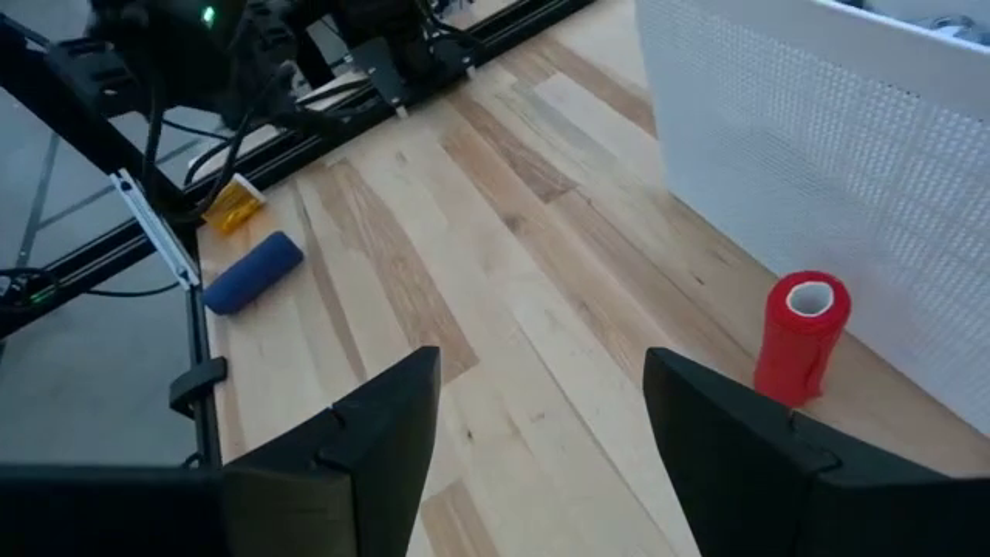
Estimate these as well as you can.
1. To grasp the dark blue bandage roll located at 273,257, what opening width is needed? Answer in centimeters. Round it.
4 centimeters
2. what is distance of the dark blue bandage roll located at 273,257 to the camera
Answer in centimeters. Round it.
53 centimeters
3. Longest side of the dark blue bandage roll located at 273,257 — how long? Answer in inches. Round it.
4 inches
